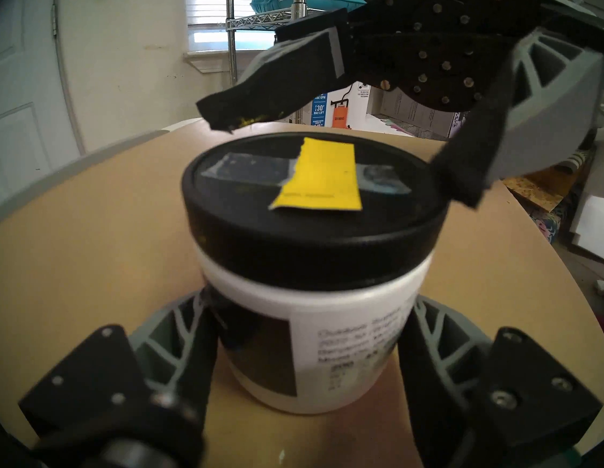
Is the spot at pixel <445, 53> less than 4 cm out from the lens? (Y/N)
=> N.
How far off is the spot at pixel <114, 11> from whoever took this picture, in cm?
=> 58.9 cm.
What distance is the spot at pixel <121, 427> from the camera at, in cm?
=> 4.5 cm.
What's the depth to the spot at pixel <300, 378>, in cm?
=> 7.5 cm.
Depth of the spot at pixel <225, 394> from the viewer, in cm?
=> 9.7 cm.
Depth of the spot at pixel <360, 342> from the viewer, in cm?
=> 6.9 cm.
